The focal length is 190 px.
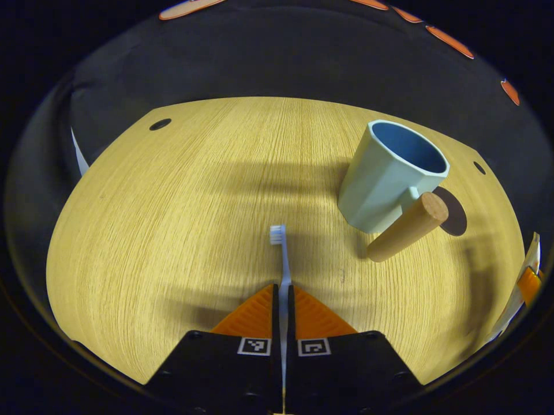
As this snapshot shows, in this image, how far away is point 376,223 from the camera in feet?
0.546

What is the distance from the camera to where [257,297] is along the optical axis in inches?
4.69

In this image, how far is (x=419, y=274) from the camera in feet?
0.497

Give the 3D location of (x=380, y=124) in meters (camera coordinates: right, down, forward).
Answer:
(0.095, -0.089, 0.137)

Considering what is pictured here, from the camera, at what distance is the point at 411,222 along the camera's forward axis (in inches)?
3.87

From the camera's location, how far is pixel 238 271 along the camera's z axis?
0.533ft

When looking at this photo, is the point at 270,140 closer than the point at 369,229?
No

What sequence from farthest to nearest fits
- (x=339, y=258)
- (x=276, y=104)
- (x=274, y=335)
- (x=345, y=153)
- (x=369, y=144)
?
(x=276, y=104) > (x=345, y=153) > (x=339, y=258) > (x=369, y=144) > (x=274, y=335)

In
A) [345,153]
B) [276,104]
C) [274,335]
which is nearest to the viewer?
[274,335]

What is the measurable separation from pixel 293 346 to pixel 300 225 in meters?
0.140

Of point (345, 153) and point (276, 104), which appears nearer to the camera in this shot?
point (345, 153)

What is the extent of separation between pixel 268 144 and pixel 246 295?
0.772ft

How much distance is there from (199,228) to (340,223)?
153 millimetres

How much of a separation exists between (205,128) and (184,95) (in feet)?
0.748

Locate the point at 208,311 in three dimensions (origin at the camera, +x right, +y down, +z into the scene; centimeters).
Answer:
(-6.5, 10.9, 13.8)

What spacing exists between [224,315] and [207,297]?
0.026 meters

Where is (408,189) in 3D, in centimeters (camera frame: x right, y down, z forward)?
(9.9, -1.6, 11.3)

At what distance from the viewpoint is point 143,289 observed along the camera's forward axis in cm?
14.3

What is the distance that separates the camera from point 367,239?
18.0cm

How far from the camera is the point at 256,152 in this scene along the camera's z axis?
0.257 m

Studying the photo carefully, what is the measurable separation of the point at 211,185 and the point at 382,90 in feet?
1.474

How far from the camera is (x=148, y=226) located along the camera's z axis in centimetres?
18.8

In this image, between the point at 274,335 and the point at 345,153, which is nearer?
the point at 274,335
